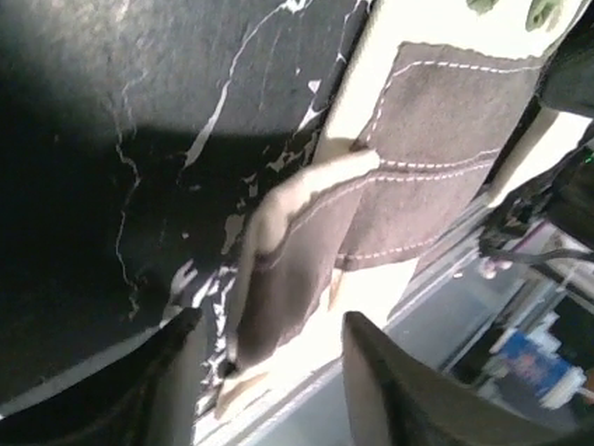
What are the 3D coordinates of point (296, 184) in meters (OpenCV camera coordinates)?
(0.000, -0.009, 0.127)

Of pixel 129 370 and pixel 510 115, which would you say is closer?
pixel 129 370

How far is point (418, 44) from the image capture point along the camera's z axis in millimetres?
141

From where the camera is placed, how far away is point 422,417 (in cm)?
7.6

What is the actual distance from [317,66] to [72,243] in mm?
66

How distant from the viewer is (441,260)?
14.17 inches

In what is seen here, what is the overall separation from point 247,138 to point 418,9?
0.168 ft

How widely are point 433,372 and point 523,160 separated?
22.7 centimetres

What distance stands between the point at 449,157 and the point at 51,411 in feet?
0.499

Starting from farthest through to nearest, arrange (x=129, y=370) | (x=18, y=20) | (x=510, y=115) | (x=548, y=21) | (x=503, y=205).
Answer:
(x=503, y=205), (x=510, y=115), (x=548, y=21), (x=129, y=370), (x=18, y=20)

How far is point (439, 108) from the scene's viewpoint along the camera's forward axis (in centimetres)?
16.6

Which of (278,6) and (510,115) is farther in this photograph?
(510,115)

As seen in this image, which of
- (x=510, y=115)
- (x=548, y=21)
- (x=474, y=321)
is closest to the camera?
(x=548, y=21)

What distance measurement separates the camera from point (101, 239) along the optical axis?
0.109 meters

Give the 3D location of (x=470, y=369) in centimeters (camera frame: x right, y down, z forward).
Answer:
(32.9, 27.9, 104.4)

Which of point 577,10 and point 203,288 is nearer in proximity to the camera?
point 203,288

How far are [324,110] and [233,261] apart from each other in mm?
49

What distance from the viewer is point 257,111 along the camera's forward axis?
0.121 meters

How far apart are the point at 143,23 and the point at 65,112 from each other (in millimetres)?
18

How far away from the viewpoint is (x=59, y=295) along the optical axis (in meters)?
0.110

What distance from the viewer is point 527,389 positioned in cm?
99.7

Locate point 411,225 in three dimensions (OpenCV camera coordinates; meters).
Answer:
(0.040, 0.001, 0.193)

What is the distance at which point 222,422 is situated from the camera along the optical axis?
0.241 meters
